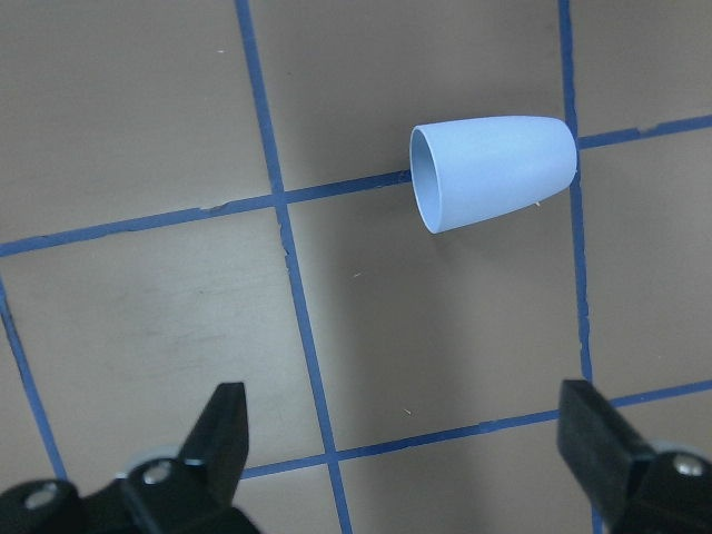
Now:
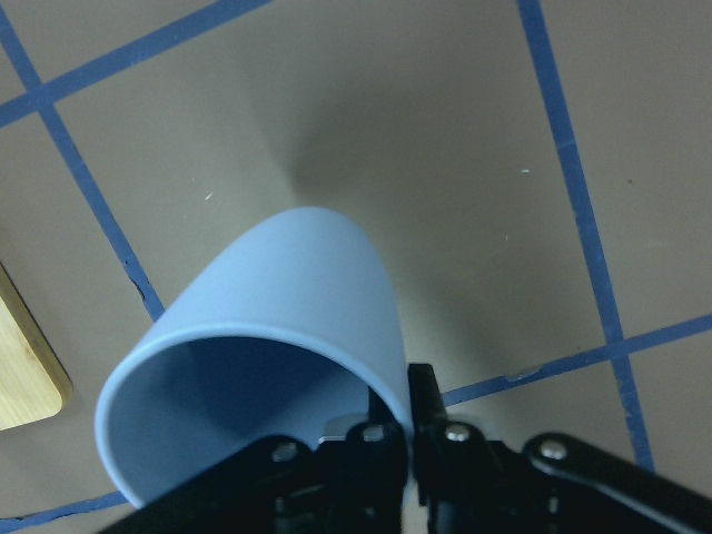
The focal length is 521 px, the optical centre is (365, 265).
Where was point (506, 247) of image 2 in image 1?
[204, 105]
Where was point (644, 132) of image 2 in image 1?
[296, 41]
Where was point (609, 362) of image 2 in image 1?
[273, 208]
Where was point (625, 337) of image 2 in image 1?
[285, 190]
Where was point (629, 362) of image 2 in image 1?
[287, 210]
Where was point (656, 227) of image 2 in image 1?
[305, 109]
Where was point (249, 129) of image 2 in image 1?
out of view
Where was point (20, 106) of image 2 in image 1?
out of view
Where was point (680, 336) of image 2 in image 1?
[322, 196]
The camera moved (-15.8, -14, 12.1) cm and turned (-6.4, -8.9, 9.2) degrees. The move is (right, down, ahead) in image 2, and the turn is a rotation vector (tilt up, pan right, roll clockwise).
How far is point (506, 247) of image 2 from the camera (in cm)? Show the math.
Match in image 1: (204, 105)
Lens distortion: small
Corrected for the turn = (204, 105) rotated by (6.4, 8.9, -9.2) degrees = (257, 69)
Disparity in x = 257 − 506 = -249 px
Pixels from centre = 257 − 365 = -108 px
Depth = (focal length × move right − pixels from centre × move ahead) / disparity = (521 × (-15.8) − (-108) × 12.1) / (-249) = (-8231.8 − (-1306.8)) / (-249) = -6925 / (-249) = 27.8 cm
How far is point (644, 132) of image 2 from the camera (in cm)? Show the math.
Match in image 1: (296, 41)
Lens distortion: small
Corrected for the turn = (296, 41) rotated by (6.4, 8.9, -9.2) degrees = (334, -19)
Disparity in x = 334 − 644 = -310 px
Pixels from centre = 334 − 365 = -31 px
Depth = (focal length × move right − pixels from centre × move ahead) / disparity = (521 × (-15.8) − (-31) × 12.1) / (-310) = (-8231.8 − (-375.1)) / (-310) = -7856.7 / (-310) = 25.3 cm
